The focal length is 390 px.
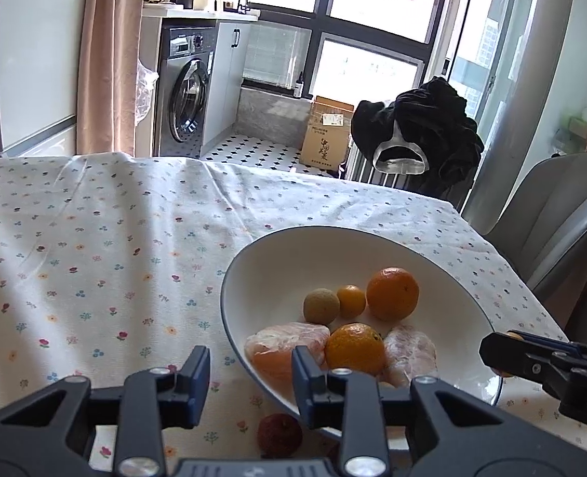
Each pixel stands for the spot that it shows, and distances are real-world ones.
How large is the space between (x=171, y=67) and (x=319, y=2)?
142.3 cm

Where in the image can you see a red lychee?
(280,434)

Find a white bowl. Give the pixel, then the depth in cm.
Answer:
(288, 254), 29.8 cm

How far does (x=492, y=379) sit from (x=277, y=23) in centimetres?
275.7

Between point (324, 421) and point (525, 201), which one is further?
point (525, 201)

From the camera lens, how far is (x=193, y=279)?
0.291 metres

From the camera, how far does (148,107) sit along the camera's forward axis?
4.567ft

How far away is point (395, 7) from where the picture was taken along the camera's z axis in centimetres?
225.1

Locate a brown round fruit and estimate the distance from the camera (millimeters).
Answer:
(320, 306), 267 millimeters

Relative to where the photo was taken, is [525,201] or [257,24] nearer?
[525,201]

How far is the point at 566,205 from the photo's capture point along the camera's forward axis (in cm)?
93.0

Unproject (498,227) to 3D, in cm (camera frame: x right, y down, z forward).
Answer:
(70.0, -4.7, 117.9)

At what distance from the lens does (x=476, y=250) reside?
449mm

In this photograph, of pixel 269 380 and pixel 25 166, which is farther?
pixel 25 166

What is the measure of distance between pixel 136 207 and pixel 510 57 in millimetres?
1479

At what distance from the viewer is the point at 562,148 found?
1.074 metres

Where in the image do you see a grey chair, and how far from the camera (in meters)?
(563, 212), 0.934 meters

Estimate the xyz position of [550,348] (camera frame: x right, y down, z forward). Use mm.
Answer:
(130, 51, 155)

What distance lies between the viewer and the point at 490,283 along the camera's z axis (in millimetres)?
392

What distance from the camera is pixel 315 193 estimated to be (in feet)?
1.550

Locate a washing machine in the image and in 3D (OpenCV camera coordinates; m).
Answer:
[186, 98], at (-0.500, -0.683, 1.729)

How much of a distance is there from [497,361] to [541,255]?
99.8 cm
